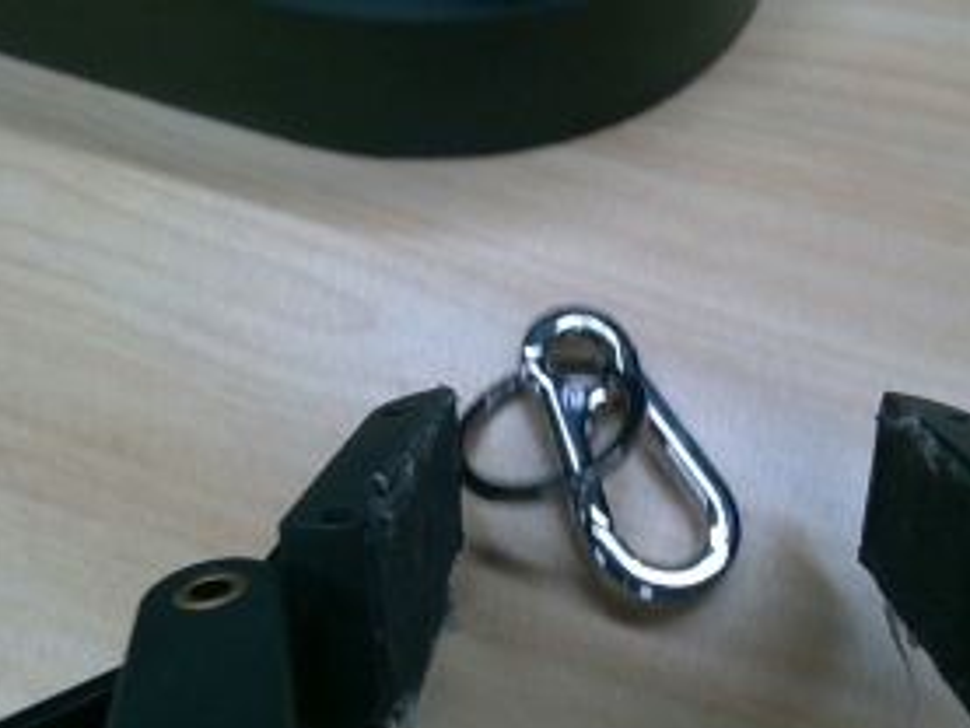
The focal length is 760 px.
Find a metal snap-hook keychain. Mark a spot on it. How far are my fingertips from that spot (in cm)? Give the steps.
Where the fingertips would meet: pixel (661, 463), depth ≈ 11.2 cm
Metal snap-hook keychain: pixel (572, 386), depth ≈ 11.9 cm
Forward = object depth - fingertip depth = 11.9 - 11.2 = 0.7 cm
Right of the fingertips ≈ -1.3 cm
Down from the fingertips ≈ -1.2 cm
Total distance = √(forward² + right² + down²) = √(0.7² + (-1.3)² + (-1.2)²) = 1.9 cm
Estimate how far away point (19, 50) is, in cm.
14.2
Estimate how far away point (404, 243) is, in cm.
13.3
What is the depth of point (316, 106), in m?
0.132
